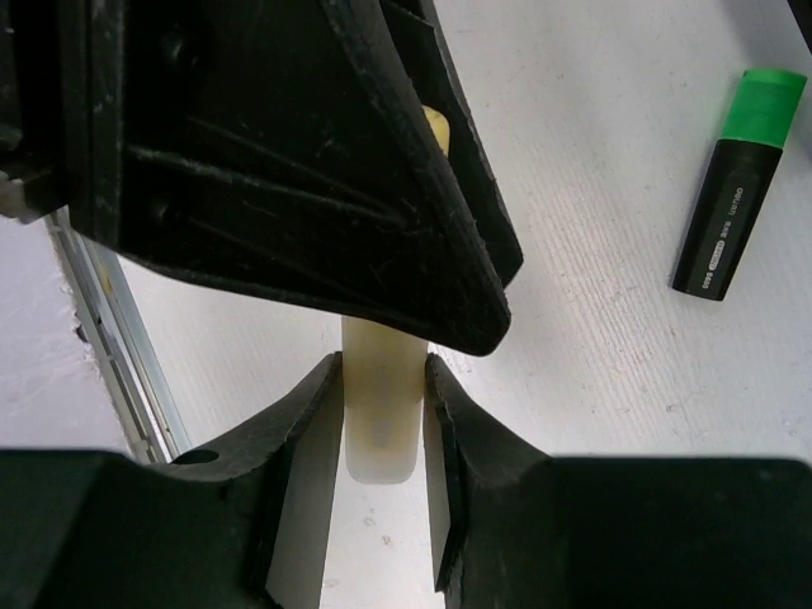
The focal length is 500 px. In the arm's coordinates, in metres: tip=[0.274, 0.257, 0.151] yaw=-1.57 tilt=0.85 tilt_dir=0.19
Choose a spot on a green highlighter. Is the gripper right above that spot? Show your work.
Green highlighter: at (740, 184)
Spot straight below the gripper: (385, 367)
Error right in the image: about 0.138 m
Error up in the image: about 0.072 m
Image right, in the arm's axes = (cos(yaw), sin(yaw)) = (cos(-1.57), sin(-1.57)) = (0.001, -1.000)
Image up, in the arm's axes = (-sin(yaw), cos(yaw)) = (1.000, 0.001)
Move = error right * image right + error up * image up = 0.138 * (0.001, -1.000) + 0.072 * (1.000, 0.001) = (0.072, -0.138) m
Target = tip + move = (0.274, 0.257) + (0.072, -0.138) = (0.346, 0.119) m
Length of the move = sqrt(0.072^2 + (-0.138)^2) = 0.156 m
Lined up (within 0.02 m)? 0.156 >= 0.02, so no
